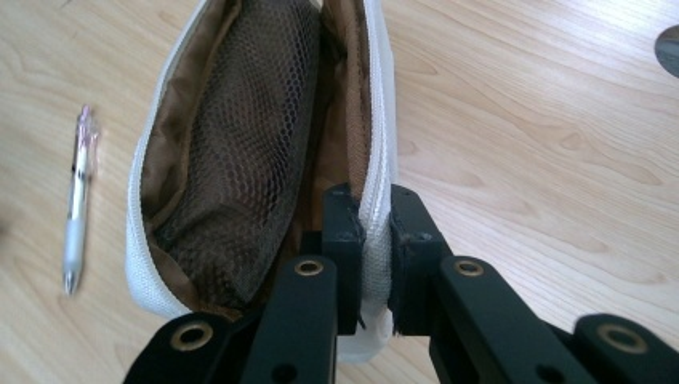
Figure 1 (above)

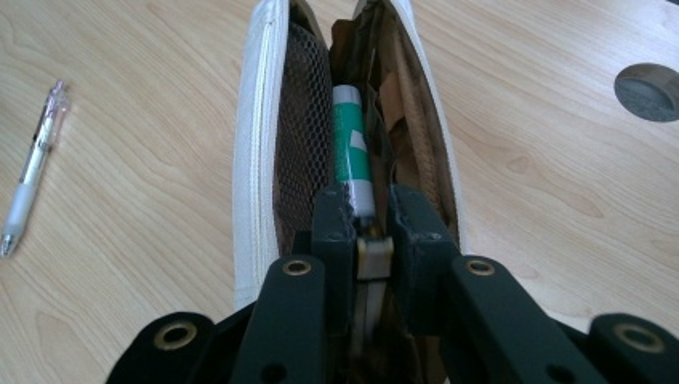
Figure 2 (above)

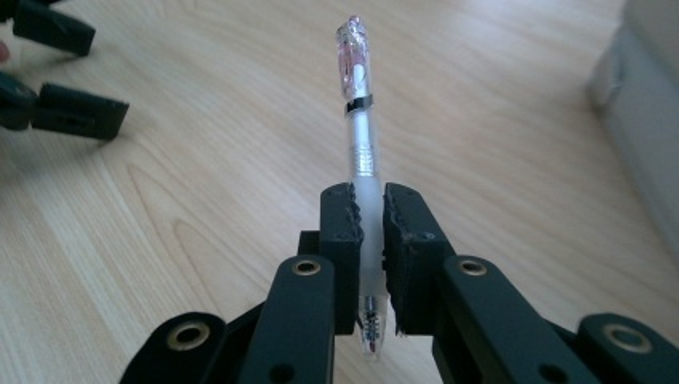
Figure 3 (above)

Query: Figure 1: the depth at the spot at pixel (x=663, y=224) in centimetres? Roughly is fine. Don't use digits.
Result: Twenty-two centimetres.
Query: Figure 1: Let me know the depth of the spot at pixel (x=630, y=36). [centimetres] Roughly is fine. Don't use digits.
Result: Twenty-five centimetres.
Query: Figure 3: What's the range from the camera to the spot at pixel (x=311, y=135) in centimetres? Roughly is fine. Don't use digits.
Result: Twenty centimetres.
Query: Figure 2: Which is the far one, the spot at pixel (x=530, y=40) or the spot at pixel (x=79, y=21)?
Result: The spot at pixel (x=79, y=21).
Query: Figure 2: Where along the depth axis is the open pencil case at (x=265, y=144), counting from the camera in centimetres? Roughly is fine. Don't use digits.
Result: Thirteen centimetres.
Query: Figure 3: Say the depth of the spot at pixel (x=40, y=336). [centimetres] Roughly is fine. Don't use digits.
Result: Fourteen centimetres.
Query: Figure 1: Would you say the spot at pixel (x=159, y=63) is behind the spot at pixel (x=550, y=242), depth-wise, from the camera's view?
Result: Yes.
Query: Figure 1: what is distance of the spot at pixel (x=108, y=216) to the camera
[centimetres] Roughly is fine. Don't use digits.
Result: Twenty-six centimetres.
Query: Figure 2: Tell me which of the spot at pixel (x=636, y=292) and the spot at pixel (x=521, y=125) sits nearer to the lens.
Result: The spot at pixel (x=636, y=292).
